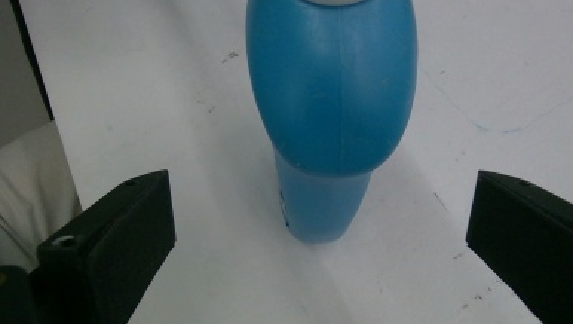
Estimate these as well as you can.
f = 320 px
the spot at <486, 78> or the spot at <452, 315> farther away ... The spot at <486, 78>
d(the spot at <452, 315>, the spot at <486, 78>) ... 19.6 cm
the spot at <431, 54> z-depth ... 28.7 cm
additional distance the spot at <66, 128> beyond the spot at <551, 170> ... 3.7 cm
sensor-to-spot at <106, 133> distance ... 27.3 cm
